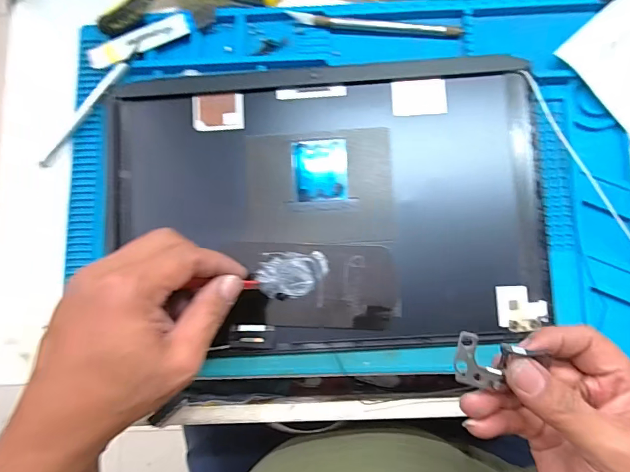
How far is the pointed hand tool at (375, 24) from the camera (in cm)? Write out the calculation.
Opposite edges: (290, 19), (463, 34)
Physical span across the line of sight ~ 15.5 cm
Span in the image = sqrt((463 - 290)**2 + (34 - 19)**2) = 174 px
Focal length ~ 410 px
Depth = focal length * physical span / span in the image = 410 * 15.5 / 174 = 36.5 cm
